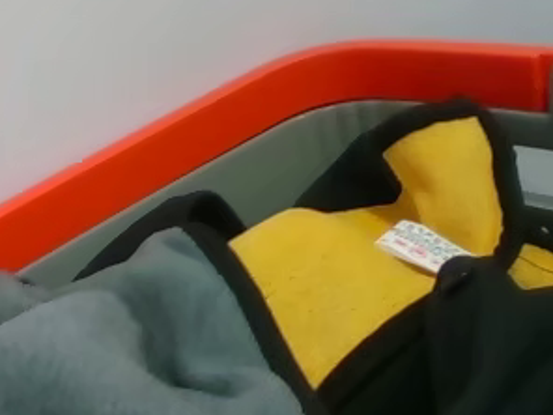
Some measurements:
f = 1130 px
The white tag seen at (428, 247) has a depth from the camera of 35 cm.
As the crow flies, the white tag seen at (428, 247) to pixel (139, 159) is 11 cm.
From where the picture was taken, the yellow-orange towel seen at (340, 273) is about 33 cm away.
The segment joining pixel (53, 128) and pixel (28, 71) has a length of 2 cm.
